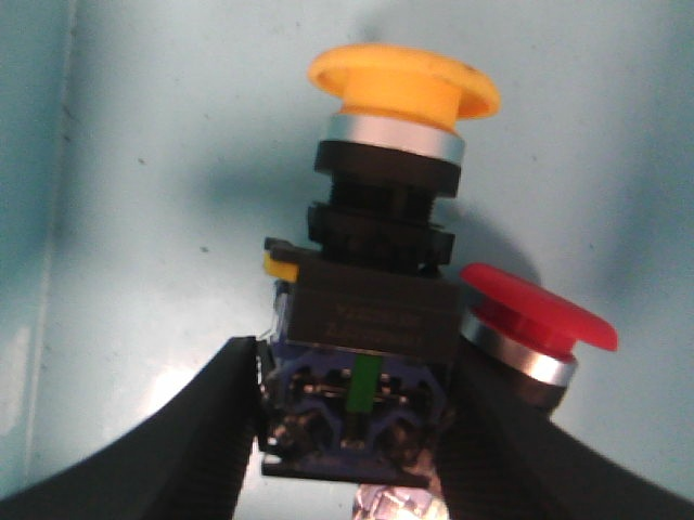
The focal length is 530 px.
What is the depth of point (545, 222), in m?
0.15
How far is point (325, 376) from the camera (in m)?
0.10
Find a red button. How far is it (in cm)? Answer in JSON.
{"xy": [524, 311], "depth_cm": 12.4}
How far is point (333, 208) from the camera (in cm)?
10.3
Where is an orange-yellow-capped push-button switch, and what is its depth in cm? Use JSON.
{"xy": [425, 87], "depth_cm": 9.8}
